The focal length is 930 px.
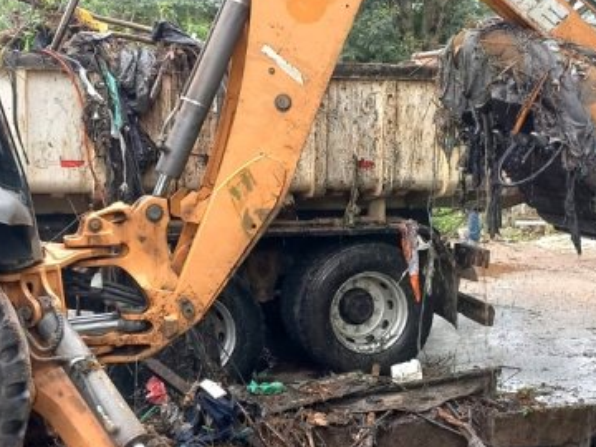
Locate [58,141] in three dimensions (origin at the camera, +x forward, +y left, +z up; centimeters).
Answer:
(575, 148, 51)

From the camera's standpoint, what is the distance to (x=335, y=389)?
234 inches

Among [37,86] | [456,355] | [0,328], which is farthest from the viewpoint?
[456,355]

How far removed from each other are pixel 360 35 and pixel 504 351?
31.2ft

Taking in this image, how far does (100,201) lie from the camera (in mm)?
5850

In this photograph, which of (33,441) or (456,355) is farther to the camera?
(456,355)

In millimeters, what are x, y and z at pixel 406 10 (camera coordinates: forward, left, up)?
(16586, -1920, 3780)

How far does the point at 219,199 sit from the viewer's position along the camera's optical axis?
4.72m

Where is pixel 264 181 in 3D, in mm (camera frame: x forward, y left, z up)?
(4767, 175, 217)

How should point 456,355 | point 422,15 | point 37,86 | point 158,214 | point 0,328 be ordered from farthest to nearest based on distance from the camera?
point 422,15 > point 456,355 > point 37,86 > point 158,214 > point 0,328

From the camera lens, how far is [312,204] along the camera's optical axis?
6461mm

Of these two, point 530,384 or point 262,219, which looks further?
point 530,384

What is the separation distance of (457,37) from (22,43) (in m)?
2.90

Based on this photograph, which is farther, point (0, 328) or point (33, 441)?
point (33, 441)

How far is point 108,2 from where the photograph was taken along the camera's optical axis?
14491mm

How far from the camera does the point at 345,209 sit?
21.3 feet

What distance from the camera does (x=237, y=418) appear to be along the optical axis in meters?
5.28

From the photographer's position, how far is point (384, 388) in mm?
5935

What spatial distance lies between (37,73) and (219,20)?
1.53 m

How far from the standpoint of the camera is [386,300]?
22.0ft

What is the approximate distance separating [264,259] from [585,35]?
264 cm

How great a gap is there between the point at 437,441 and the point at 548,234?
8.44 m

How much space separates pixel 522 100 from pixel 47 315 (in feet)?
8.99
